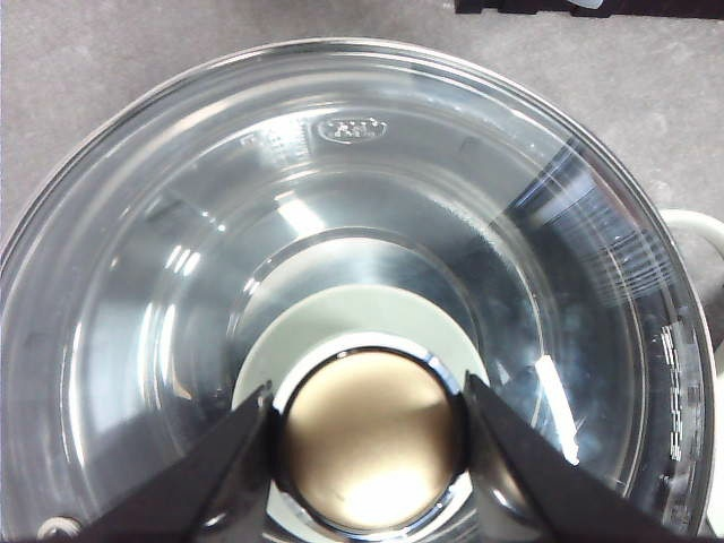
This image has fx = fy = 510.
Question: Estimate the true distance between the lid knob @ (x=368, y=442) and the spot at (x=134, y=93). [inches]
Don't guess: give 'absent' if it isn't shown.
Answer: 11.5in

Question: For this image, determine the depth of the spot at (x=625, y=278). [inches]
Answer: 7.2in

